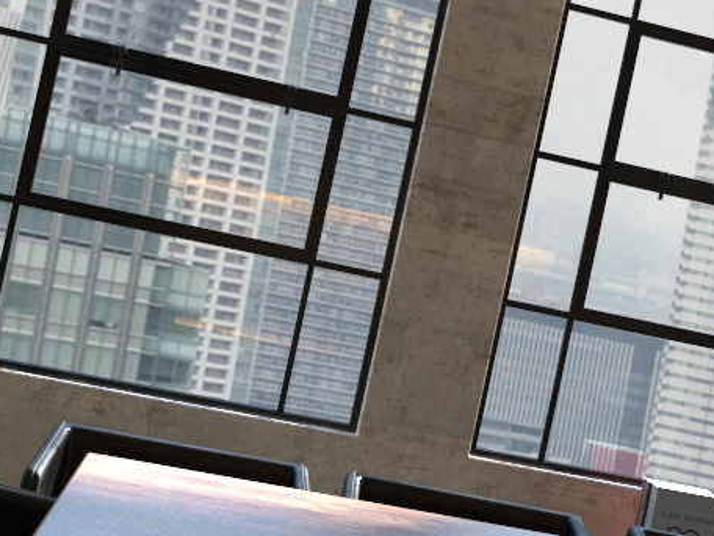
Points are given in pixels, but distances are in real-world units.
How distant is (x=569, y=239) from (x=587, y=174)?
278mm

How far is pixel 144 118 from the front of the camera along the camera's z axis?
5.55m

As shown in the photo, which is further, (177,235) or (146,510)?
(177,235)

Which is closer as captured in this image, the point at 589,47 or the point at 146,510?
the point at 146,510

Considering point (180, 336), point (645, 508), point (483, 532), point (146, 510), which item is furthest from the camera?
point (180, 336)

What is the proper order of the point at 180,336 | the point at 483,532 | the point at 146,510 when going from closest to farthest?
the point at 146,510, the point at 483,532, the point at 180,336

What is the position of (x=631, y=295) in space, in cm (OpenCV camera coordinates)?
(115, 12, 573)

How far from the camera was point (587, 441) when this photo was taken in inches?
226

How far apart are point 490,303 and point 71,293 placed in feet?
5.40

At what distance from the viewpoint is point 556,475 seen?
5655 millimetres

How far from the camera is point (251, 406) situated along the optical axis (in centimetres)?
560

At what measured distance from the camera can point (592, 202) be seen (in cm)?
570

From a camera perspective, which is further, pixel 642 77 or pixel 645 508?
pixel 642 77

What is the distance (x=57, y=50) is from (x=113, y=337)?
1.13m

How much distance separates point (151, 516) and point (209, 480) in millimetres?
495

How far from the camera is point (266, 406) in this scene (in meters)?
5.63

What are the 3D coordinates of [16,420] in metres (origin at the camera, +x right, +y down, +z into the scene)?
(-1.29, 0.58, 5.48)

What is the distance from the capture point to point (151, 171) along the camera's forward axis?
556 centimetres

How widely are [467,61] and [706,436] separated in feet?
6.14

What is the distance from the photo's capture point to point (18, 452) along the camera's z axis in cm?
549

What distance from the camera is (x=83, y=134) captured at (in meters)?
5.53

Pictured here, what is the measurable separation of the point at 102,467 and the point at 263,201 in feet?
7.95

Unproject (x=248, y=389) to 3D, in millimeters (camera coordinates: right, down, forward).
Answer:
(-427, 483, 5619)
